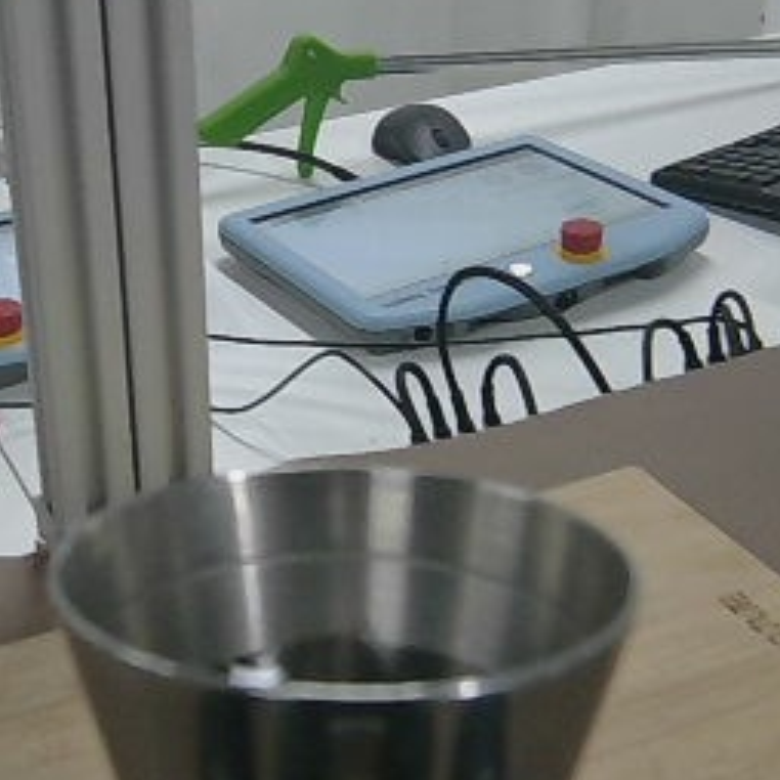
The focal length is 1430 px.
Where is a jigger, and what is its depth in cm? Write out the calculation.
Location: (330, 778)
Edges: (109, 752), (578, 752)
Span in pixels = 578 − 109 = 469 px
Real span ≈ 4.8 cm
Distance from the camera = focal length × real span / span in pixels = 1430 × 4.8 / 469 = 14.6 cm
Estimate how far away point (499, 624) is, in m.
0.166
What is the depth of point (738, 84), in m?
1.355
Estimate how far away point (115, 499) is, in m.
0.527
